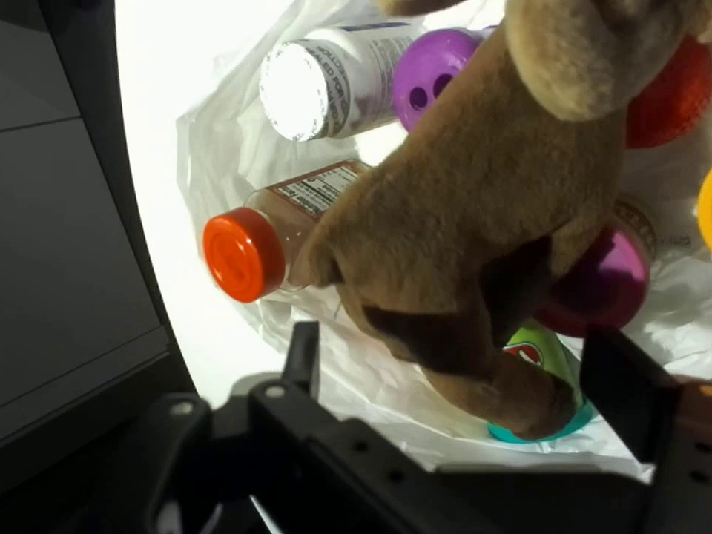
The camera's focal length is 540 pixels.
Find the distance between the magenta-lidded container at [616, 274] and the camera.
The depth is 19.4 centimetres.
Estimate the true distance between the red-capped bottle at [245, 255] and pixel [200, 312].
I get 30.8 centimetres.
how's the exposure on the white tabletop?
It's overexposed, with bright areas washed out to plain white.
Verify: the white bottle at [350, 81] has smaller depth from the camera than the green tub at [546, 345]. Write 1 for yes and 0 for no.
1
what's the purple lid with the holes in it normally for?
Closing a container and shaking out its contents
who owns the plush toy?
Can't tell who owns it from the photo.
Is the red-capped bottle at [245, 255] farther from the camera than pixel [294, 44]? Write 1 for yes and 0 for no.
1
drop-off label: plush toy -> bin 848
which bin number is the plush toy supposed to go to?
It should go to bin 848.
